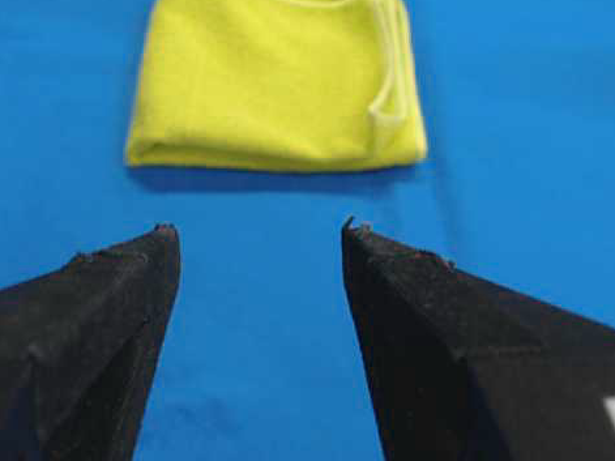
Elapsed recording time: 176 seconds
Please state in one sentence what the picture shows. The picture shows a folded yellow cloth lying on a blue surface, with two dark gripper fingers in the foreground.
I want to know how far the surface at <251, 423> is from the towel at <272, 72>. 198mm
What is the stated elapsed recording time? The elapsed recording time is 176 seconds.
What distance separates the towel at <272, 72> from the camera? 440mm
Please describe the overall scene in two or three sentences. A yellow piece of fabric, folded into a roughly rectangular shape, rests on a plain blue surface and is partly cut off by the top edge of the image. Two dark gripper fingers extend into view from the lower left and lower right corners. The area between the fingers is empty.
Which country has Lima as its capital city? Peru
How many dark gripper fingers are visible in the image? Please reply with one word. Two
